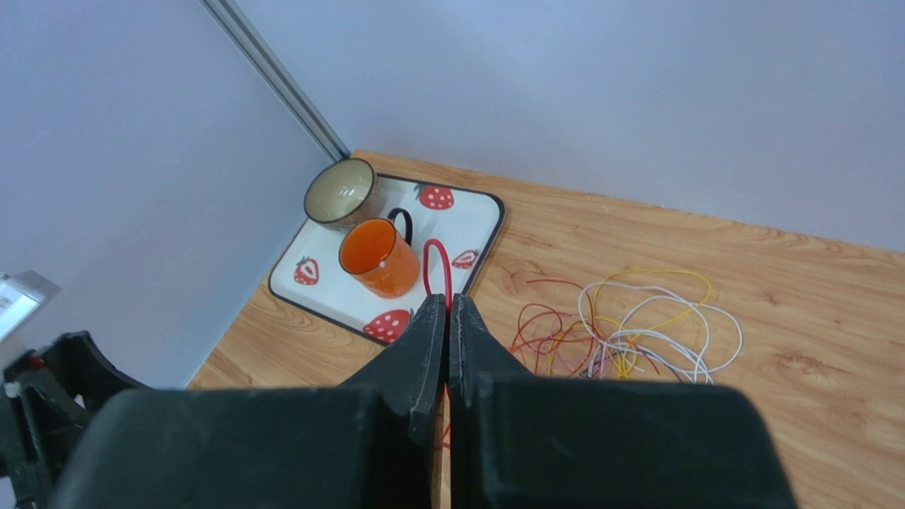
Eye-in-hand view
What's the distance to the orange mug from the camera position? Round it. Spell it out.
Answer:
sixty-five centimetres
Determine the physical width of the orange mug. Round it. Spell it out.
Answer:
ten centimetres
